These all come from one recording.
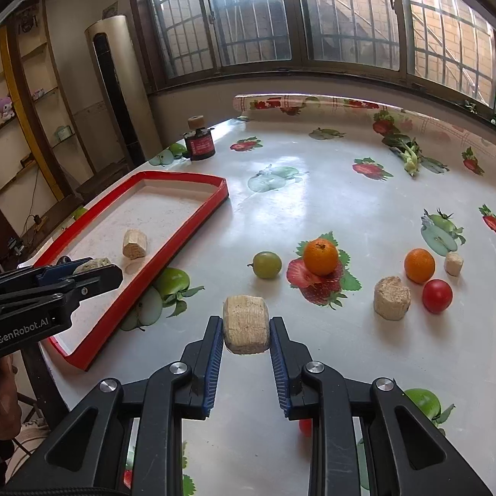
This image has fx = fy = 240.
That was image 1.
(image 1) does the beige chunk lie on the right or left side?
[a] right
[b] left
[a] right
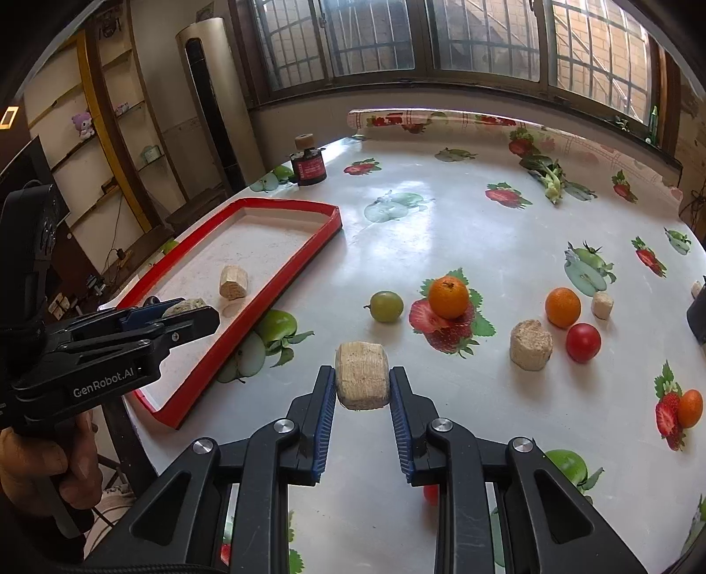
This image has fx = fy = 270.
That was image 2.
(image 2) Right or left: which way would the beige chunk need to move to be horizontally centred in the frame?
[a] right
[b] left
[b] left
